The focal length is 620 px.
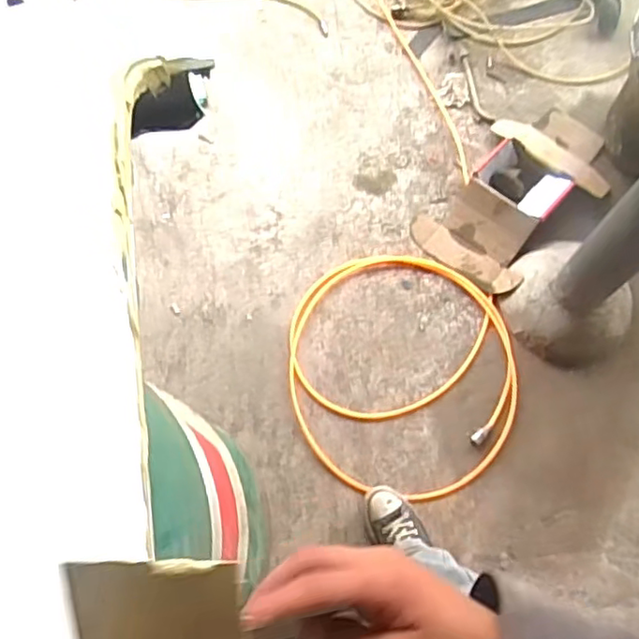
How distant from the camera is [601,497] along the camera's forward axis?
1499 mm

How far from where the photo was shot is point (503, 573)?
1.404m

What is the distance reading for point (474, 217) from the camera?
169.5cm

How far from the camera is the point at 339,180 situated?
1701mm

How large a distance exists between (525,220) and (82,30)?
4.484 feet

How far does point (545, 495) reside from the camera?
1.468m

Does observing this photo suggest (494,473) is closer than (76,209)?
No

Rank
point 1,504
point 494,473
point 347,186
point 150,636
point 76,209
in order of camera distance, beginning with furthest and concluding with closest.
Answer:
point 347,186 → point 494,473 → point 76,209 → point 1,504 → point 150,636

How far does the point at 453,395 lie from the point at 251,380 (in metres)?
0.503

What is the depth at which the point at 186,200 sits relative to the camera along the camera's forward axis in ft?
5.537

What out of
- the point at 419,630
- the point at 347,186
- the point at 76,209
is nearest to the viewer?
the point at 419,630

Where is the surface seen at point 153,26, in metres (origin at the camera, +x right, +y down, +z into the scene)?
(-0.488, -0.859, 1.823)

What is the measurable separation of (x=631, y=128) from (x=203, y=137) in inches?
45.33

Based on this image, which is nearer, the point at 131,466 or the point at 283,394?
the point at 131,466

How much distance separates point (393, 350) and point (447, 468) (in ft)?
1.018

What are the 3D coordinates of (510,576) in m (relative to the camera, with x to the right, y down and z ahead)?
(0.430, 0.580, 1.400)

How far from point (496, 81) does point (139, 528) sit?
176.8 centimetres

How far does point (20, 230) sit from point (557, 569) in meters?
1.358

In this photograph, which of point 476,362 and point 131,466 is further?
point 476,362

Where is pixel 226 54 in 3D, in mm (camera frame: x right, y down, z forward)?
(-270, -767, 1801)

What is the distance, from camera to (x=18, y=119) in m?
0.569

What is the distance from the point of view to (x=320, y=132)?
1733 millimetres

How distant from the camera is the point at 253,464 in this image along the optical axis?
1.482m
